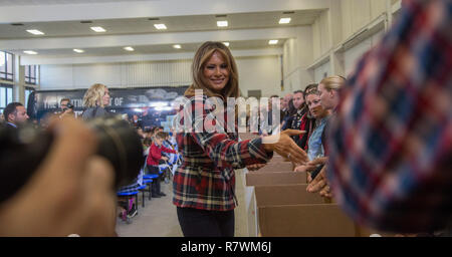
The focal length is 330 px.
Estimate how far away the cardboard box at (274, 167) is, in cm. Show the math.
Opposite edges: (254, 171), (292, 170)
Real size ≈ 31.1 cm
Apparent size = sqrt((292 - 254)^2 + (171 - 170)^2) = 38 px
Depth = focal length * real size / apparent size = 330 * 31.1 / 38 = 270.1 cm
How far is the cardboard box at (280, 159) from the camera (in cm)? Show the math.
Opposite edges: (269, 161), (290, 162)
Real size ≈ 21.4 cm
Apparent size = sqrt((290 - 269)^2 + (162 - 161)^2) = 21 px
Depth = focal length * real size / apparent size = 330 * 21.4 / 21 = 336.3 cm
